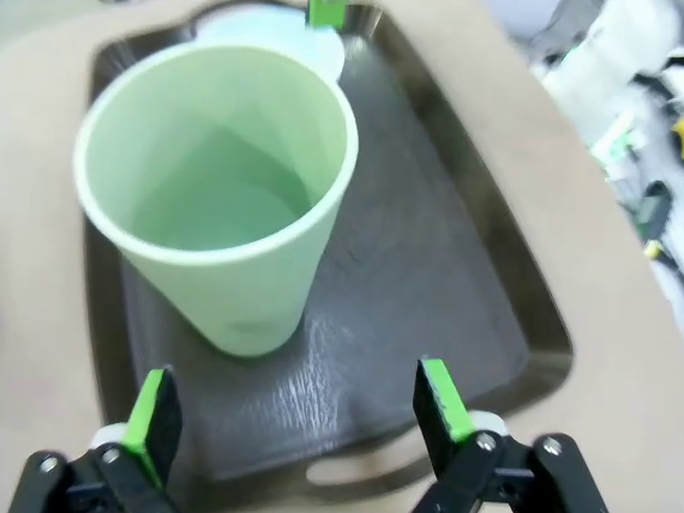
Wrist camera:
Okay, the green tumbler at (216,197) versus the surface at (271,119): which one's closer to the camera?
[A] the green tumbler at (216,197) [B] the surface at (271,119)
[B]
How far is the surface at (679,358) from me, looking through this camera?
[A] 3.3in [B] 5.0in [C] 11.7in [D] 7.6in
[C]
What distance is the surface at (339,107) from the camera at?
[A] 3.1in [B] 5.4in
[B]
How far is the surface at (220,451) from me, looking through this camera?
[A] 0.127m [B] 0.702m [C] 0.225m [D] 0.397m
[C]
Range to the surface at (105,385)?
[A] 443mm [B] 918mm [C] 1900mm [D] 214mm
[D]
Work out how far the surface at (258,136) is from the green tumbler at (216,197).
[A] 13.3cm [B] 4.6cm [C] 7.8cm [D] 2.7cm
[B]
